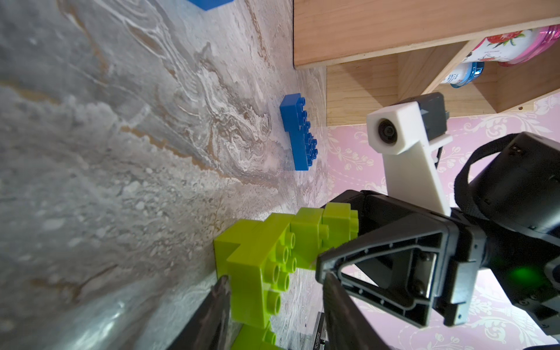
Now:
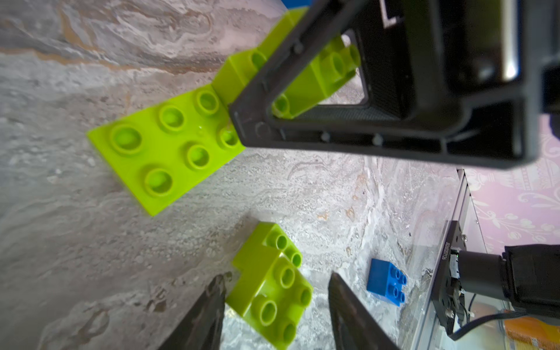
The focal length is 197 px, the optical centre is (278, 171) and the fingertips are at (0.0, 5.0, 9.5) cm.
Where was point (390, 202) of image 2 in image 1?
[302, 296]
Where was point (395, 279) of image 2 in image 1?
out of view
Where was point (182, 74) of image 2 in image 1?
[246, 185]
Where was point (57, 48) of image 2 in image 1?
[202, 156]
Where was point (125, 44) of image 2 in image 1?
[229, 158]
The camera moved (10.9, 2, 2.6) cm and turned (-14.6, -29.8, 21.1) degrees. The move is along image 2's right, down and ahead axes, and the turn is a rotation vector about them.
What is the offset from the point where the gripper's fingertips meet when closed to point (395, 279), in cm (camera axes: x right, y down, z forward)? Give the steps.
Match in image 1: out of view, so can't triangulate
Depth ≈ 20.2 cm
Right of the camera ≈ 12.1 cm
Down from the camera ≈ 10.4 cm
From the fingertips = (right, down, depth) - fingertips = (12.1, 10.4, 20.2) - (0.0, 5.0, 9.5) = (12.1, 5.4, 10.7) cm
Would closing now pinch that exact spot? no
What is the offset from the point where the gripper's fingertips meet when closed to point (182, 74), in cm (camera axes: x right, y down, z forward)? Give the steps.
Match in image 1: (246, 185)
Lens distortion: small
Corrected for the turn = (246, 185) rotated by (14.6, 29.8, -21.1) degrees = (348, 125)
Parallax in x = 348 - 182 = 166 px
Pixels from centre = 348 - 278 = 70 px
Depth = (focal length · move right - pixels from centre · move ahead) / parallax = (197 · 10.9 - 70 · 2.6) / 166 = (2147.3 - 182) / 166 = 1965.3 / 166 = 11.8 cm
Right of the camera ≈ -5.8 cm
Down from the camera ≈ -5.5 cm
From the fingertips = (right, down, depth) - fingertips = (-5.8, -5.5, 11.8) - (0.0, 5.0, 9.5) = (-5.8, -10.5, 2.3) cm
Would closing now pinch that exact spot? no
